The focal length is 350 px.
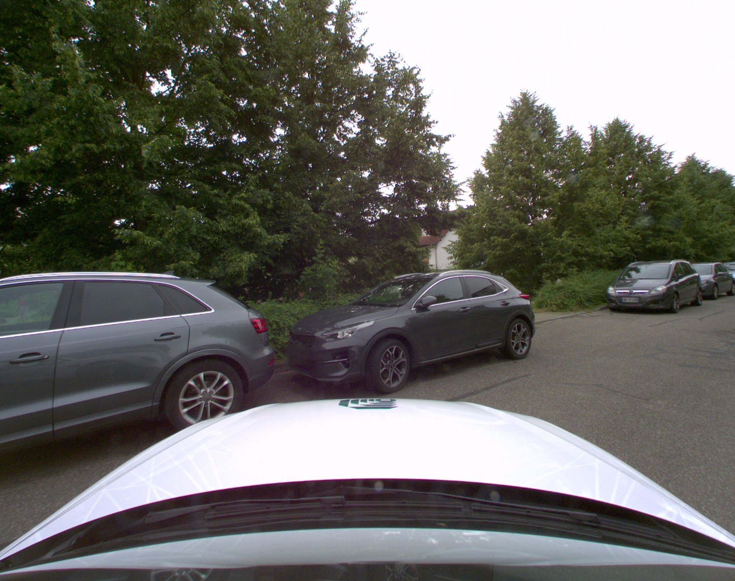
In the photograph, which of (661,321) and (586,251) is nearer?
(661,321)

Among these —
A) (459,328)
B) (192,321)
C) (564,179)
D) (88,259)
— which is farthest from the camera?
(564,179)

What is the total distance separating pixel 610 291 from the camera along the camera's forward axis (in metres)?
11.5

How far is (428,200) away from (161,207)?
21.7ft

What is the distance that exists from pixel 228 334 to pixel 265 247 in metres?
3.79

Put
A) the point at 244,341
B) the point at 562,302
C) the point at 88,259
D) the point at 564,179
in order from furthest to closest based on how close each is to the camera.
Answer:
the point at 564,179, the point at 562,302, the point at 88,259, the point at 244,341

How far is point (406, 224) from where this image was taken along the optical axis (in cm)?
977

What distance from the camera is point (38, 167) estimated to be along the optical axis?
465 cm

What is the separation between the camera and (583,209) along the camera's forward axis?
14.6 meters

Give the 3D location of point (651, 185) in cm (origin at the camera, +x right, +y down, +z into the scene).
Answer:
(1637, -601, 2005)

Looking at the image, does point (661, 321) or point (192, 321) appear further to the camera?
point (661, 321)

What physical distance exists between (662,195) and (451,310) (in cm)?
2282

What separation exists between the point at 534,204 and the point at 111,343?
58.5ft

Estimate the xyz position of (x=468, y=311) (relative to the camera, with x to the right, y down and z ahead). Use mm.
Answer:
(1495, 290, 5231)

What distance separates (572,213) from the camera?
1597cm

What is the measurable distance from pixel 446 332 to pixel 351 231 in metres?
6.40

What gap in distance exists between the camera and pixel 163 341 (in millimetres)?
3203

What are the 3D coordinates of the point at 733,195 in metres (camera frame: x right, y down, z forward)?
(31.88, -8.20, 30.50)

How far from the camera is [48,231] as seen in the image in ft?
24.0

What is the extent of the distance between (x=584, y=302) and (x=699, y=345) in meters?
6.14

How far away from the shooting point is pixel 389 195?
11.2 meters

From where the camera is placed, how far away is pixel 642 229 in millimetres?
16843

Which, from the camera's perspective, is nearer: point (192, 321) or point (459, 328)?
point (192, 321)
